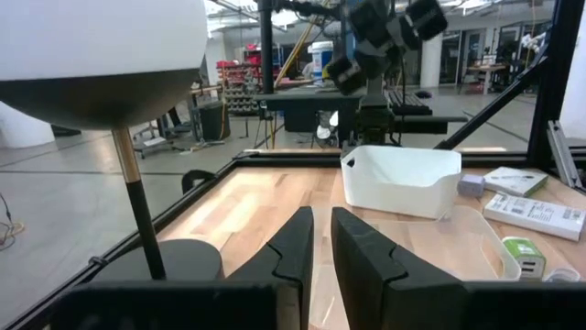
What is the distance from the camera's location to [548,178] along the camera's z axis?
599 mm

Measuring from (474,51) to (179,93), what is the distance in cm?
471.5

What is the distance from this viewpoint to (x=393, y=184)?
0.477m

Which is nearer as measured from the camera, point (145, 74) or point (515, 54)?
point (145, 74)

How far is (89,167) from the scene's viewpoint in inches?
133.95

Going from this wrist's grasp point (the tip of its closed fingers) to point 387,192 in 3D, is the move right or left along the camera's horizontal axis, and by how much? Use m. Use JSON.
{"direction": "right", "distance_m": 0.141}

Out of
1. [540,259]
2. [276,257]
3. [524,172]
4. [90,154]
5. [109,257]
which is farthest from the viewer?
[90,154]

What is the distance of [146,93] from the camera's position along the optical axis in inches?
10.26

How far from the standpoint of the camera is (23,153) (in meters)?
4.128

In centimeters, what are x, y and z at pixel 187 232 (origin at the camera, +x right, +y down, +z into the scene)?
(-19.1, 11.4, 52.1)

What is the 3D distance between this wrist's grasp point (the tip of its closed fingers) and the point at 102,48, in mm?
228

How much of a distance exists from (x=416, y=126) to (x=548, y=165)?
0.366 m

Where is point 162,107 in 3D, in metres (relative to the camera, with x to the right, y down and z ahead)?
(-0.130, -0.059, 0.288)

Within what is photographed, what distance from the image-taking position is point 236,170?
78.2 centimetres

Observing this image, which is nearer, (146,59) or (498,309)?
(498,309)

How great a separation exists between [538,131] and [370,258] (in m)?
0.772

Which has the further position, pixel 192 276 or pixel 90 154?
pixel 90 154

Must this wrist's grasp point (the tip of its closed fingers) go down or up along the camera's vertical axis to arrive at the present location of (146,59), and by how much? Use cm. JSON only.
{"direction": "up", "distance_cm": 11.0}

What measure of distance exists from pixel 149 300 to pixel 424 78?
4.321 m

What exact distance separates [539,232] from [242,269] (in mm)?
527

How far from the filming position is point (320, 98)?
115.0 centimetres

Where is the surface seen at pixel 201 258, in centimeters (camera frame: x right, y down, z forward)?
(-12.6, 12.1, 39.8)

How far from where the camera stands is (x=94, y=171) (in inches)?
128.34

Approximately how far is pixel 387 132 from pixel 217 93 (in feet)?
12.508

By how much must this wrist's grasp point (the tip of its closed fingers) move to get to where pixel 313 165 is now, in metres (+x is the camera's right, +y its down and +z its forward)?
(0.037, -0.025, 0.671)

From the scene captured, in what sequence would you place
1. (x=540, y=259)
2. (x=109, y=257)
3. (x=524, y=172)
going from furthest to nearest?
(x=524, y=172) > (x=109, y=257) > (x=540, y=259)

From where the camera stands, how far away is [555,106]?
61.5cm
